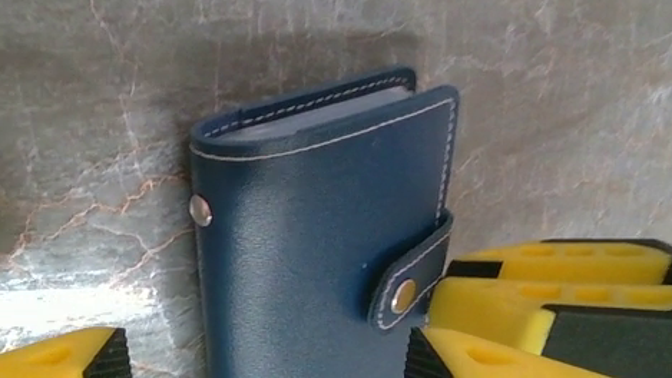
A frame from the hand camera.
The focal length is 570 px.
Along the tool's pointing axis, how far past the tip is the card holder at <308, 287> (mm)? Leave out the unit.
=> 33
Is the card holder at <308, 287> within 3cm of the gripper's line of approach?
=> Yep.
